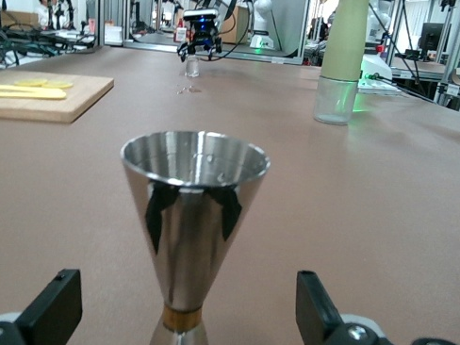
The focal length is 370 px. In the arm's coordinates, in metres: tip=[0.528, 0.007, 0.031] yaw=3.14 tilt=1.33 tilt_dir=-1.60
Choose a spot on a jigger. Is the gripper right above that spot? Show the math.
Jigger: at (182, 211)
Going straight down, the gripper lands at: (190, 277)
Gap right in the image ≈ -0.003 m
Gap up in the image ≈ -0.041 m (measured in the arm's xy plane; from this camera angle, the point appears above the landing spot)
Image right, in the arm's axes = (cos(yaw), sin(yaw)) = (cos(3.14), sin(3.14)) = (-1.000, 0.002)
Image up, in the arm's axes = (-sin(yaw), cos(yaw)) = (-0.002, -1.000)
Move = gap right × image right + gap up × image up = -0.003 × (-1.000, 0.002) + (-0.041) × (-0.002, -1.000) = (0.003, 0.041) m
Target = tip + move = (0.528, 0.007) + (0.003, 0.041) = (0.531, 0.048) m
Length of the move = √(0.003² + 0.041²) = 0.041 m
Lined up (within 0.02 m)? 0.041 ≥ 0.02, so no
